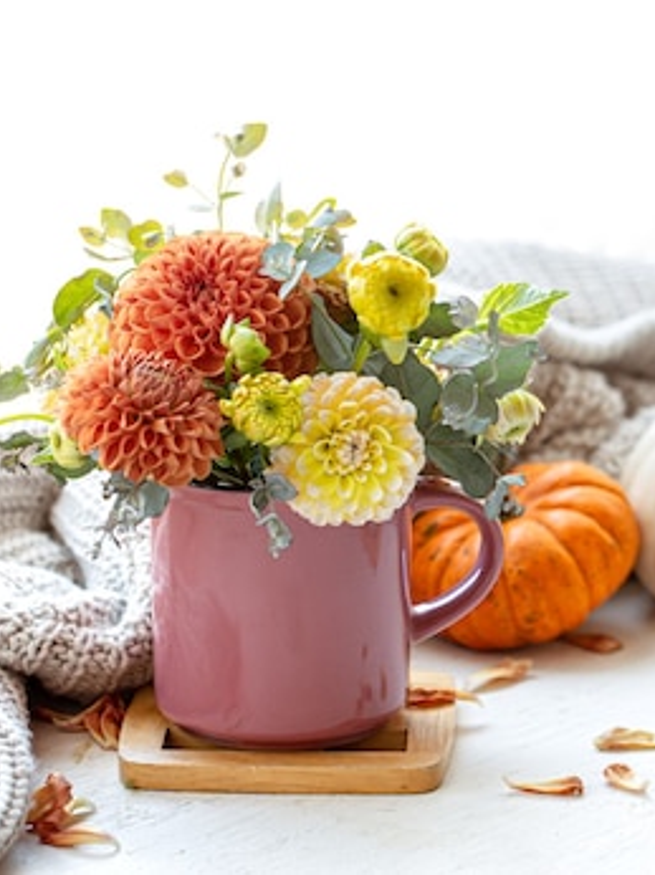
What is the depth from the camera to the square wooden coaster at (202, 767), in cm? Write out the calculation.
Edge pixels: (118, 739), (452, 754)
True span across the view: about 11.8 cm
Apparent span = sqrt((452 - 118)^2 + (754 - 739)^2) = 334 px
Focal length: about 3520 px
Depth = focal length * true span / apparent span = 3520 * 11.8 / 334 = 124.4 cm
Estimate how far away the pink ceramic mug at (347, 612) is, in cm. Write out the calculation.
Edge pixels: (153, 573), (500, 573)
True span across the view: about 12.2 cm
Apparent span = 500 - 153 = 347 px
Depth = focal length * true span / apparent span = 3520 * 12.2 / 347 = 123.8 cm
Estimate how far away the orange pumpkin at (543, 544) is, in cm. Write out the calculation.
Edge pixels: (410, 552), (639, 552)
True span across the view: about 9.1 cm
Apparent span = 639 - 410 = 229 px
Depth = focal length * true span / apparent span = 3520 * 9.1 / 229 = 139.9 cm
